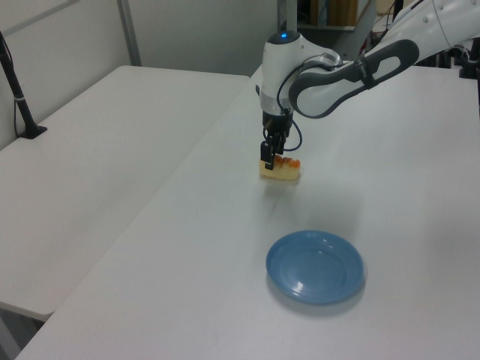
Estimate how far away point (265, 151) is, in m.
1.125
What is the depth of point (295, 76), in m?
1.005
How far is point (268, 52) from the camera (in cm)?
97.7
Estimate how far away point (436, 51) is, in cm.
86.7
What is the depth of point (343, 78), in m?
0.887
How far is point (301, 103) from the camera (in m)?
0.926
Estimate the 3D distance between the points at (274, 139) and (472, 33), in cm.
47.7
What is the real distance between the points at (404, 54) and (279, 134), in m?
0.379
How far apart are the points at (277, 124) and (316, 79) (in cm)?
21.0
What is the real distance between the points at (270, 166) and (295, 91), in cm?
29.1
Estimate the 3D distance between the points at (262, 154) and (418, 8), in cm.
47.3
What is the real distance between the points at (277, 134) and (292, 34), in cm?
25.3
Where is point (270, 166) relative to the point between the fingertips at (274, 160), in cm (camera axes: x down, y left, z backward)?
1.7, 1.3, 4.0
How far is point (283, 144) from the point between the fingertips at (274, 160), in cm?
4.8
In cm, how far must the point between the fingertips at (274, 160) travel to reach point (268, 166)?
4.8
